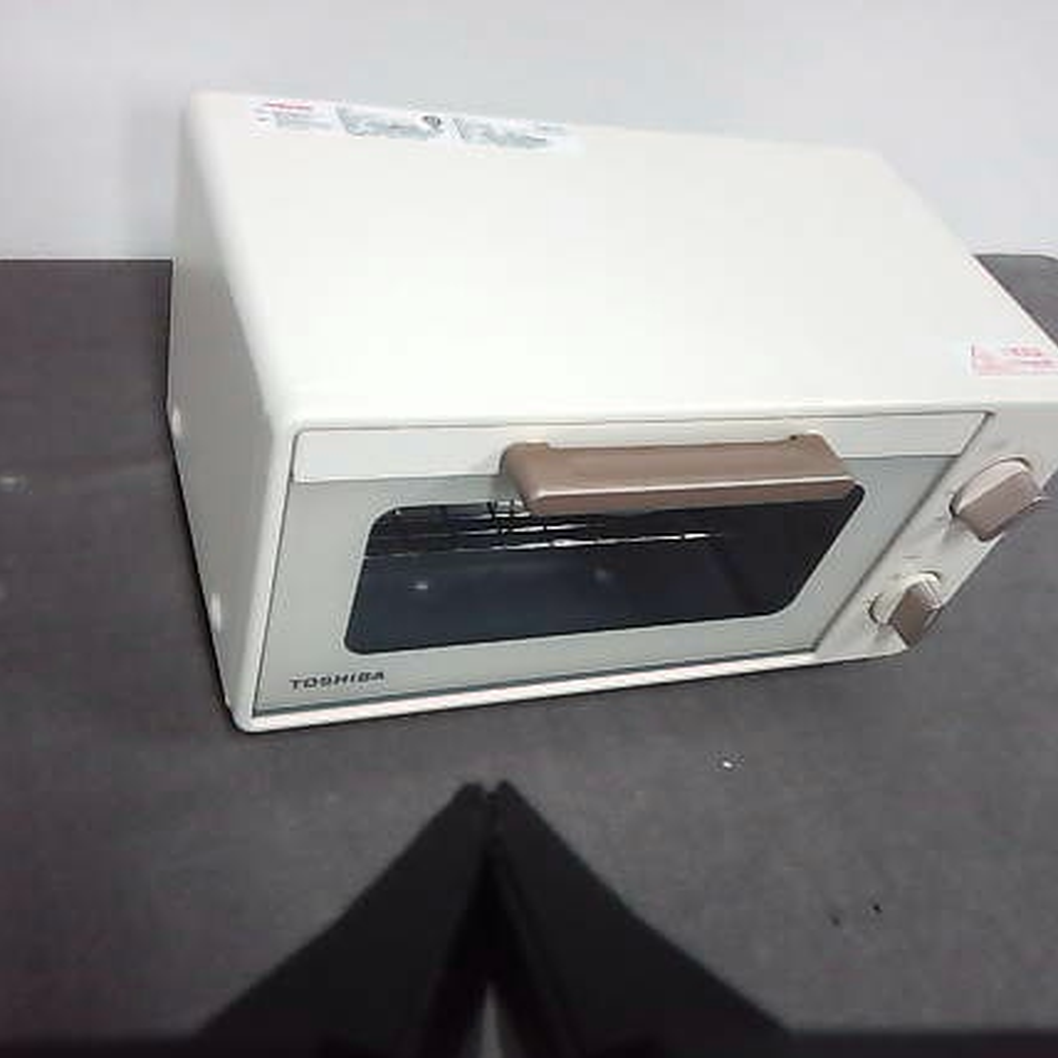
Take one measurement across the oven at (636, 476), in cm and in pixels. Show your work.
Actual size ≈ 26.7 cm
Opposite edges: (636, 132), (636, 685)
Size in pixels = 685 − 132 = 553 px
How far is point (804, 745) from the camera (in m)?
0.585
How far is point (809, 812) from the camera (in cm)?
55.7
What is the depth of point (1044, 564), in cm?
73.9
